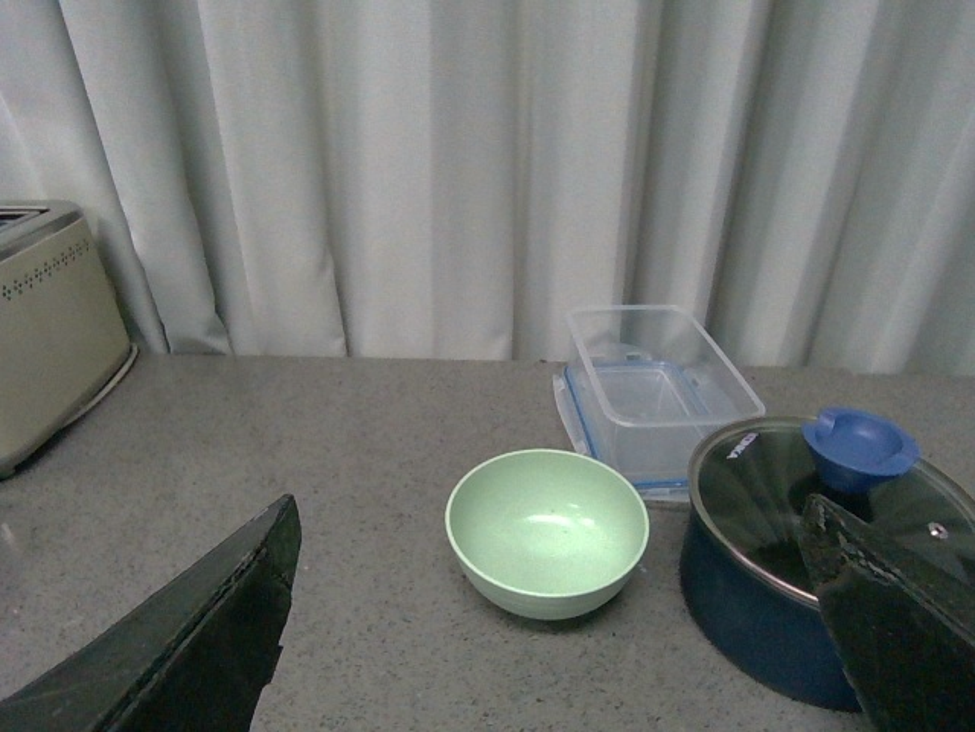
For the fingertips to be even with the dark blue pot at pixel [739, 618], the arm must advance 15.8cm.
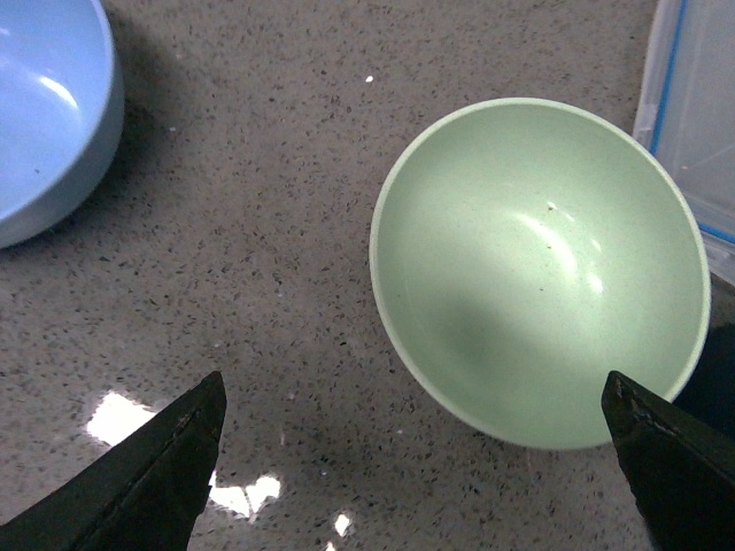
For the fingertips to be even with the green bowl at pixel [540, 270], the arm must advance 11.5cm.
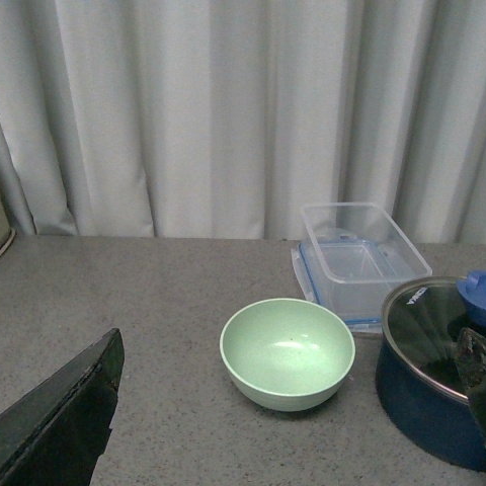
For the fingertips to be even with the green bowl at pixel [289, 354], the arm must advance 25.7cm.
